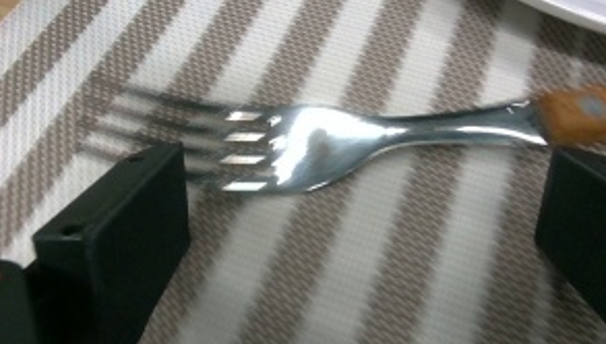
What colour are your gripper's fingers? Your gripper's fingers are black.
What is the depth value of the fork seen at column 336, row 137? 11.3 cm
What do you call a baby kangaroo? A joey
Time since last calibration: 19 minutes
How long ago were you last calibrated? 19 minutes ago
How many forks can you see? There is one fork.
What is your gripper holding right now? Nothing
